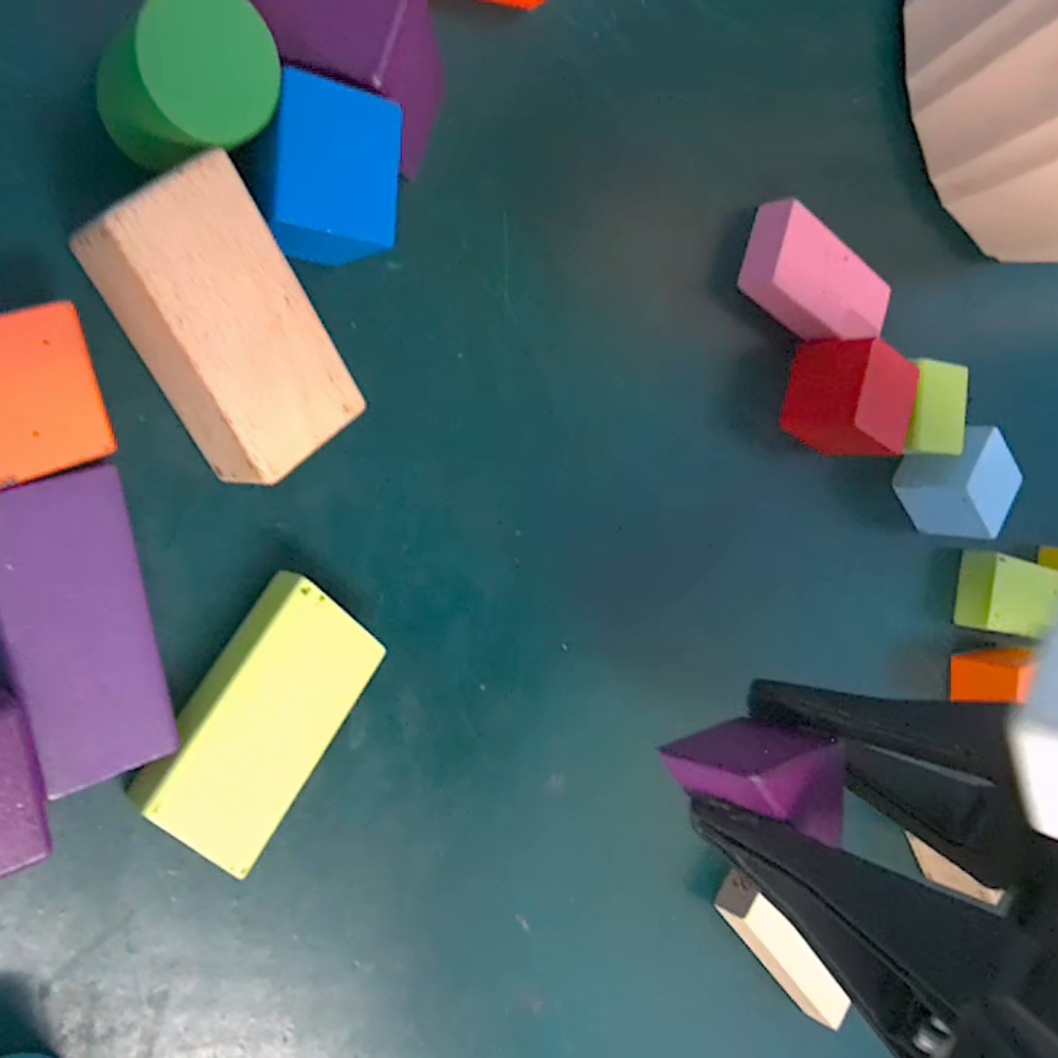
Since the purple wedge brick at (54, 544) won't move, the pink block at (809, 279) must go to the left in the image to meet it.
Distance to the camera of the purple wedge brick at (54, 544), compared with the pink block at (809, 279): closer.
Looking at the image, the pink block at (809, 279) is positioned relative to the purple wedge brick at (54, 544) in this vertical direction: up.
